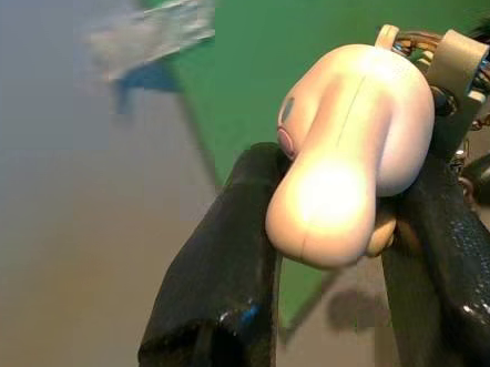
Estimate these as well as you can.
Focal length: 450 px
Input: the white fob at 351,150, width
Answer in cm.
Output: roughly 2.6 cm
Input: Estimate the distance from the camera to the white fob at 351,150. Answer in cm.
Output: roughly 6.8 cm
